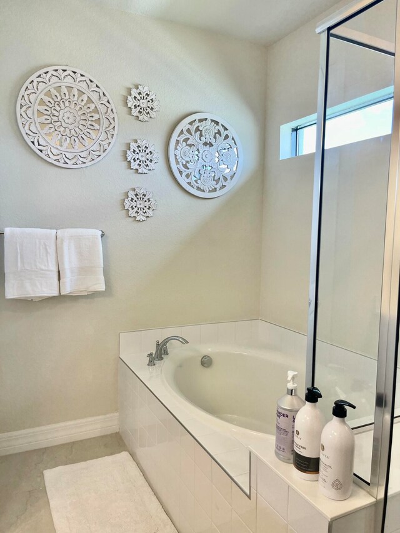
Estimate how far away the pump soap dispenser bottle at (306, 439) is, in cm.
109.6
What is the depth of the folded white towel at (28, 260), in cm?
214.1
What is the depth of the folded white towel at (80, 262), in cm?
226.6
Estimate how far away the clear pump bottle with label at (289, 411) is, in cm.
119.6
